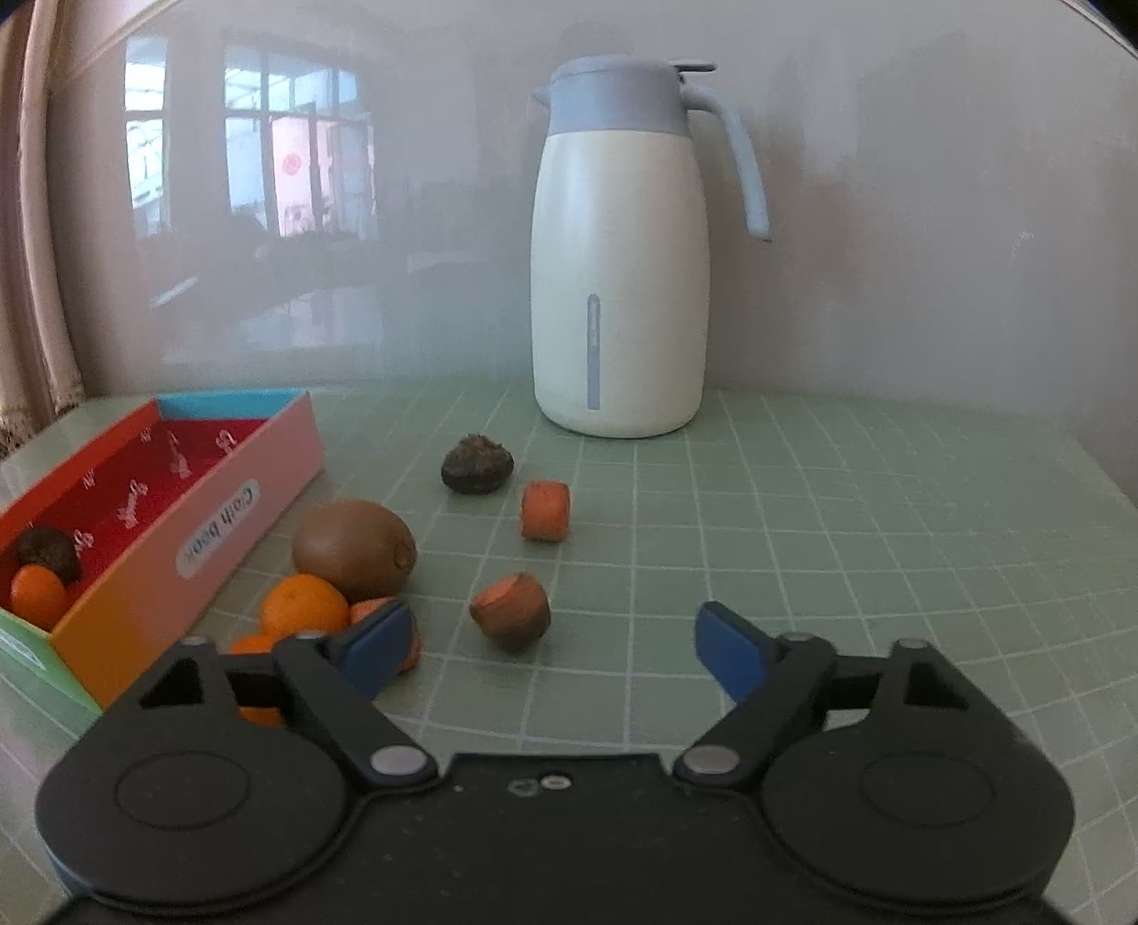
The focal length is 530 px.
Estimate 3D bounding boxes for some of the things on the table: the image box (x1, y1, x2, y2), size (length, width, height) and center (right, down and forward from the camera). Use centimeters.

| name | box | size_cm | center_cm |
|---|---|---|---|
| brown chestnut | [469, 572, 551, 654] | [3.0, 1.7, 3.1] | [-2.2, 6.3, 20.4] |

